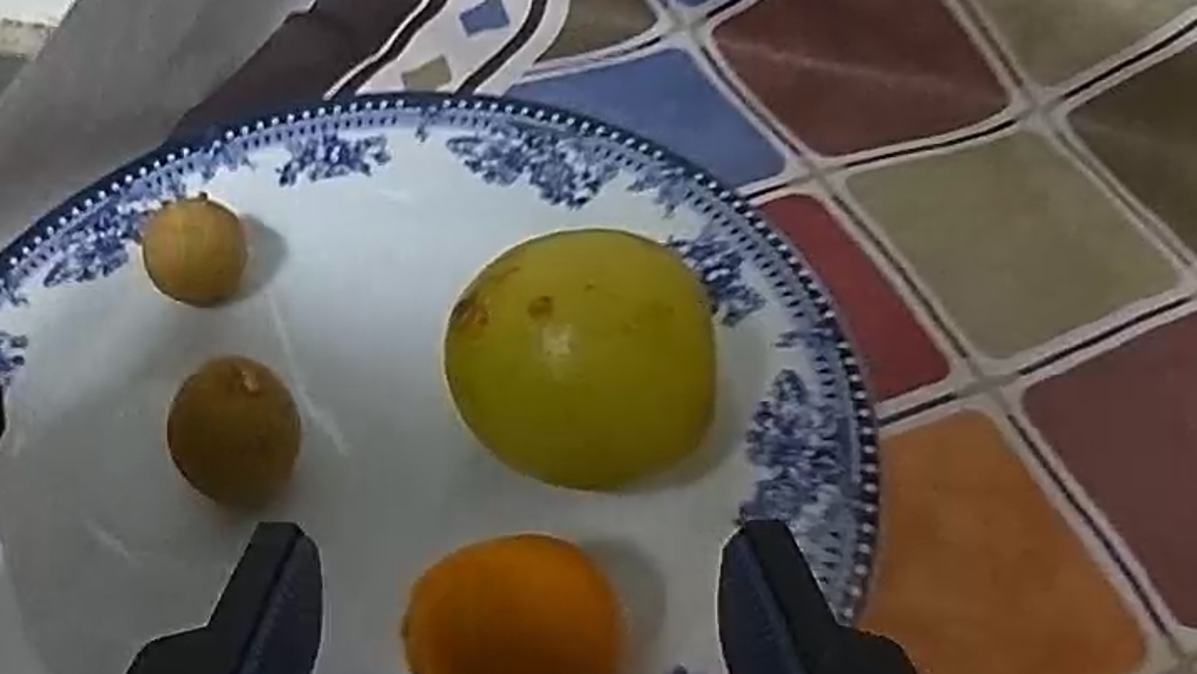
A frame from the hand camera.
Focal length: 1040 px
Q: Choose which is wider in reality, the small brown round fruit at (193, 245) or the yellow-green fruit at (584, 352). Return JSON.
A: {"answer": "yellow-green fruit"}
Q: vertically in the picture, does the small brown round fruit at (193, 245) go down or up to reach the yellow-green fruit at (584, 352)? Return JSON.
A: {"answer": "down"}
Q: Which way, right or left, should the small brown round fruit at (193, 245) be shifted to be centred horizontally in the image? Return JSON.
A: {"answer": "right"}
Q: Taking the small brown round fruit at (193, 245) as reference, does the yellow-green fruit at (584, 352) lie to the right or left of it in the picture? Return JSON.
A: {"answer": "right"}
